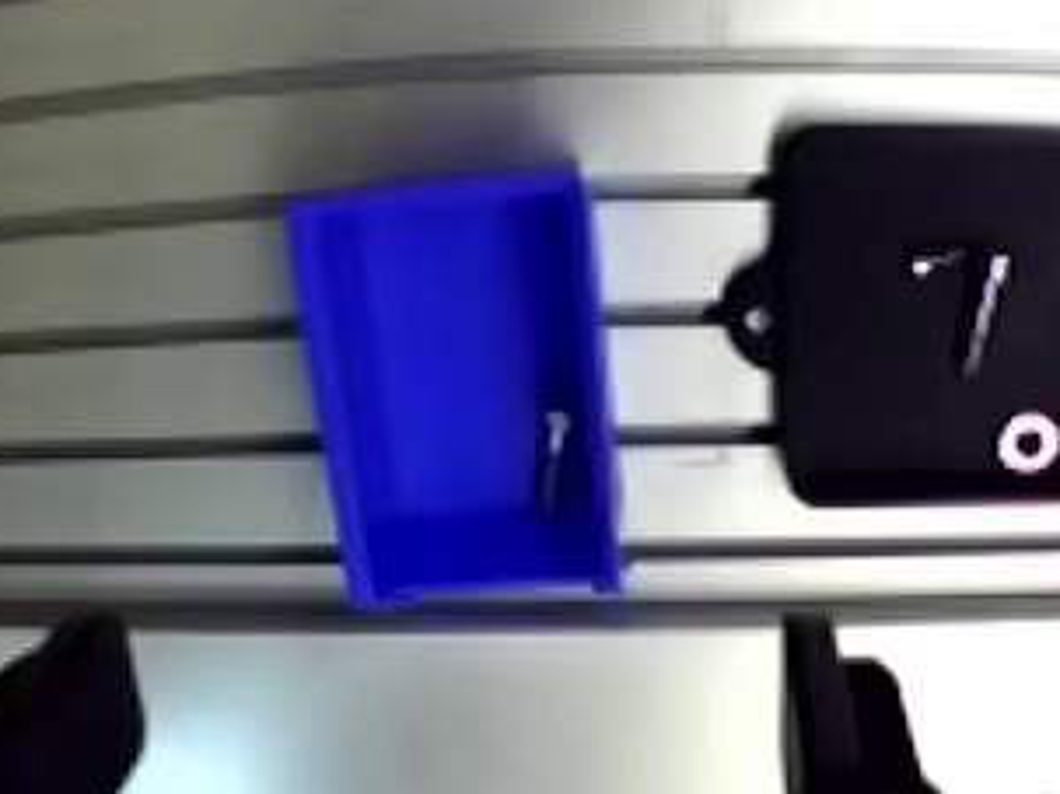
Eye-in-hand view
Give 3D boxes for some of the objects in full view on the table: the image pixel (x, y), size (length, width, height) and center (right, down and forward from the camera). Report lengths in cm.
blue plastic bin: [456, 358], [16.1, 10.4, 6.8], [-2.2, -0.2, 50.4] cm

